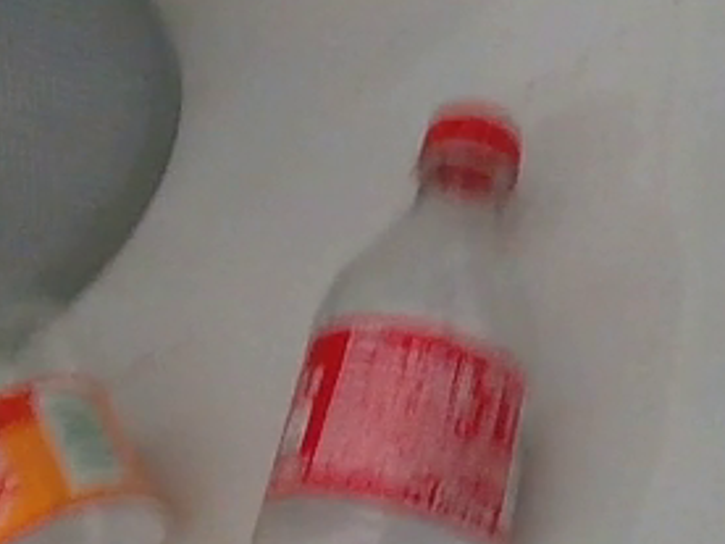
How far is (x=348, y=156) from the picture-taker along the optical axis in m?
0.368

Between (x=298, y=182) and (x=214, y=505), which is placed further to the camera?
(x=298, y=182)

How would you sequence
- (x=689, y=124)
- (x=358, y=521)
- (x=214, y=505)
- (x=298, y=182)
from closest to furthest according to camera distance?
(x=358, y=521) → (x=214, y=505) → (x=689, y=124) → (x=298, y=182)

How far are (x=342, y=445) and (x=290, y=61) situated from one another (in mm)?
196

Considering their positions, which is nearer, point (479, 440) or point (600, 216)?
point (479, 440)

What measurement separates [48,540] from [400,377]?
0.098m

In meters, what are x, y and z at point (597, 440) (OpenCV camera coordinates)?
(0.068, 0.048, 0.289)

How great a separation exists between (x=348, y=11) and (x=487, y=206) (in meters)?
0.135

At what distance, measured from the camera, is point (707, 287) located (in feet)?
0.998

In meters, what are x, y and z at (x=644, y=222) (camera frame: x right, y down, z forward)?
(0.090, -0.016, 0.322)

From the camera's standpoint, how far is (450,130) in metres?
0.306

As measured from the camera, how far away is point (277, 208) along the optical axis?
36.4 centimetres

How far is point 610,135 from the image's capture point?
34.3 centimetres

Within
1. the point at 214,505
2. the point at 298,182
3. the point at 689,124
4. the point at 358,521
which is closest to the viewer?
the point at 358,521

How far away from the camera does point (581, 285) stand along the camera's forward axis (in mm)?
317

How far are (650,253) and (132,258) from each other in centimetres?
17.7

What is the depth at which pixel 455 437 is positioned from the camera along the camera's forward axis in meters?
0.249

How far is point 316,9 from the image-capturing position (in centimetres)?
41.0

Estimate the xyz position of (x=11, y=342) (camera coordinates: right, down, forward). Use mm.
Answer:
(-99, 21, 307)

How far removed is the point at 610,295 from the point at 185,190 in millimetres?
158

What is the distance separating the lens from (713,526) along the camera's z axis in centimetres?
26.8

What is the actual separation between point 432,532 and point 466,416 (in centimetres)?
2.9

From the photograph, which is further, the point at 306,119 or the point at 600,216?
the point at 306,119
